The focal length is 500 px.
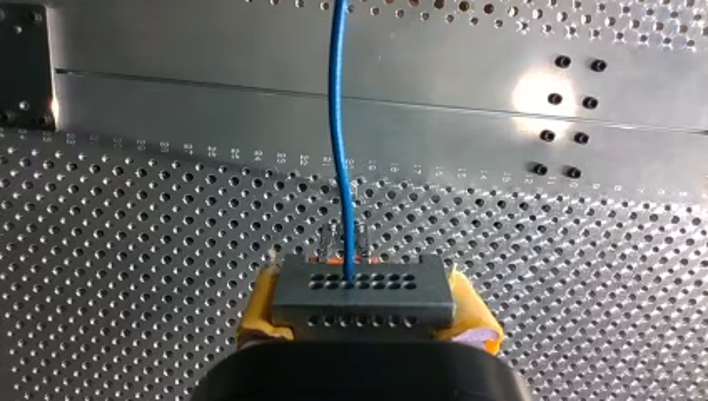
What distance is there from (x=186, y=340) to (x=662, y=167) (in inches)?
18.37

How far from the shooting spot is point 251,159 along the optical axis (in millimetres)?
438

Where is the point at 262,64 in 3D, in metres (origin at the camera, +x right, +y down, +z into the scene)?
(-0.076, -0.123, 0.414)

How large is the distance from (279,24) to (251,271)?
0.717ft

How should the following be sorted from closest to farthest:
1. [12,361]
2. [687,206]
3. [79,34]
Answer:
[79,34] < [687,206] < [12,361]

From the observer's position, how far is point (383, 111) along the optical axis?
42.7 centimetres

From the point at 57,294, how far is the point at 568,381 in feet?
1.660

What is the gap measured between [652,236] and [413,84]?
263mm

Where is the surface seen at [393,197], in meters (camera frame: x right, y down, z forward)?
(0.034, -0.015, 0.453)

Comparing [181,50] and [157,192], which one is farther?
[157,192]

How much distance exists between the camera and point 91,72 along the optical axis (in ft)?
1.369

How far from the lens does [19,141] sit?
0.430m

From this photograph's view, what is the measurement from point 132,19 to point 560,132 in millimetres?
365

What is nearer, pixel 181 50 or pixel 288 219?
pixel 181 50

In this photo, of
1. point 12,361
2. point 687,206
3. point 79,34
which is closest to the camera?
point 79,34

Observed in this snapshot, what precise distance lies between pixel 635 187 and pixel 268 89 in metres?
0.334

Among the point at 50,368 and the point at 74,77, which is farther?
the point at 50,368

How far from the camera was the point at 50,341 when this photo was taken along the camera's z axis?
48.9cm

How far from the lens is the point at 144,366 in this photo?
1.636ft

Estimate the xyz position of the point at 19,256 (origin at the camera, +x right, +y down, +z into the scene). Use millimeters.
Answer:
(-308, 38, 461)

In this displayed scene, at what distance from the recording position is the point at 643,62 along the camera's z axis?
1.368 feet

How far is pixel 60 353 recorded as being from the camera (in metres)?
0.493

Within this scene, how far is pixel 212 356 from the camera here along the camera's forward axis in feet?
1.641
